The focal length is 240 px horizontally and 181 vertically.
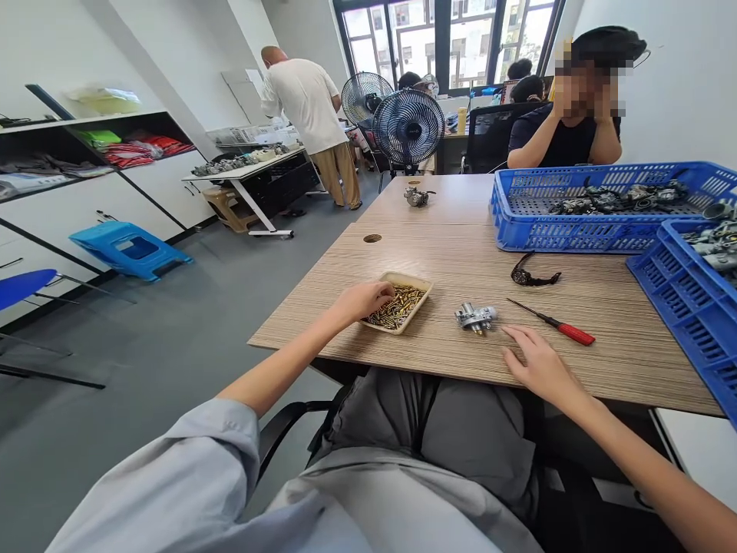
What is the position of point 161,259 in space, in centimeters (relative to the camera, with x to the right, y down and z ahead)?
(-173.6, -18.8, 236.6)

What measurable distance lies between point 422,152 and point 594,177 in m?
1.123

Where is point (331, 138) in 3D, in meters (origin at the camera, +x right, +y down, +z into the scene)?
(-0.269, -1.403, 1.922)

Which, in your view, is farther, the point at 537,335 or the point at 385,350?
the point at 385,350

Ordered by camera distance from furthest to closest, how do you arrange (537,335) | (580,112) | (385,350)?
(580,112) > (385,350) > (537,335)

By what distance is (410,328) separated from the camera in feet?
1.573

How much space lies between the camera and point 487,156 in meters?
1.631

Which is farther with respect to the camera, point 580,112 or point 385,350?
point 580,112

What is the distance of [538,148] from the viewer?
0.884 m

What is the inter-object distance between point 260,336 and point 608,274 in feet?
2.609

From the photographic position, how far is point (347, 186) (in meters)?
2.446

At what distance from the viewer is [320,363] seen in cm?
96.3

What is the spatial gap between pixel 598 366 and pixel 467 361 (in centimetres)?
20.8

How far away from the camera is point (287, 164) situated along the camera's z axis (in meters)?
2.789

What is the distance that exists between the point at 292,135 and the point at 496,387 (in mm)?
2957

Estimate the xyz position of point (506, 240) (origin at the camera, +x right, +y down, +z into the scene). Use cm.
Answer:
(37.1, -12.7, 59.8)

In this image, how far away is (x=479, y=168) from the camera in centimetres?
168.3

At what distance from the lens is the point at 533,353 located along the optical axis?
0.333 m

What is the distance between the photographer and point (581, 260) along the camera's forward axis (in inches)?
21.66

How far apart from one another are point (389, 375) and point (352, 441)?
0.169m

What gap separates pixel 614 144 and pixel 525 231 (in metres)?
0.833

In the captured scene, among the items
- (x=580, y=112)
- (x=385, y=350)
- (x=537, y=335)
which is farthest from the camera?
(x=580, y=112)
